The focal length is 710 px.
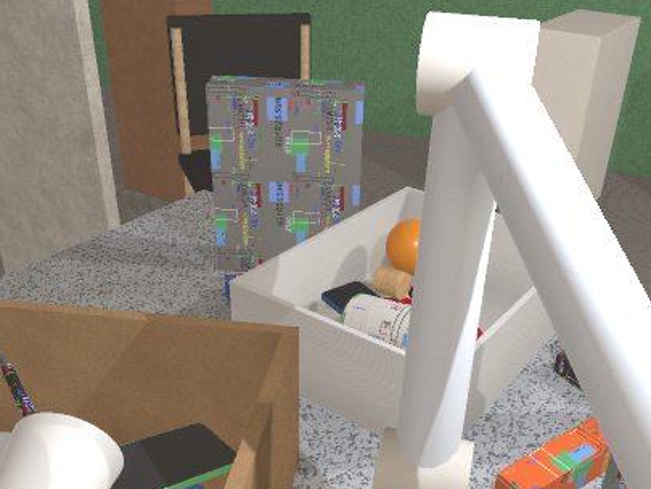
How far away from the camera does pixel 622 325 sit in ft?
1.115

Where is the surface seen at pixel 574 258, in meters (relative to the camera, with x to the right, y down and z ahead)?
(0.131, 0.007, 0.366)

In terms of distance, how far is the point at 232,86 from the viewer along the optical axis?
3.271ft

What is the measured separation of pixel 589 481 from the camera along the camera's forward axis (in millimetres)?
715

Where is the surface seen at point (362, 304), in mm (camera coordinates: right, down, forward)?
(45, 71, 829)

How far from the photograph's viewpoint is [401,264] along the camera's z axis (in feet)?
3.267

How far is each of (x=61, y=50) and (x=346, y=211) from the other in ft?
2.938

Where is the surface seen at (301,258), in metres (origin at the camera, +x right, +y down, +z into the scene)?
(-0.030, 0.019, 0.943)

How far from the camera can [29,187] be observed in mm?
1895

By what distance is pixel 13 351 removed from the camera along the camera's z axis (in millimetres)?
720

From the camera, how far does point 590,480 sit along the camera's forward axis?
2.349 ft

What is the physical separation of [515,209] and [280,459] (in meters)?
0.344

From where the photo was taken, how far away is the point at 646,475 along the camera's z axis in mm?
309

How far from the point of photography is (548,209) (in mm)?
384
